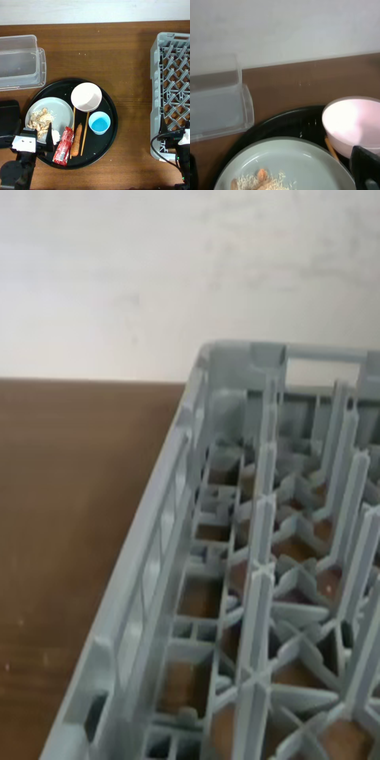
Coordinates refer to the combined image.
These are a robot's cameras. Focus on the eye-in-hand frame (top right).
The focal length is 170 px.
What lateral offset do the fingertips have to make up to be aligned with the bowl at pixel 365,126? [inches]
7.1 right
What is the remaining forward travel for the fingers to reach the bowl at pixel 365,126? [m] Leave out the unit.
0.190
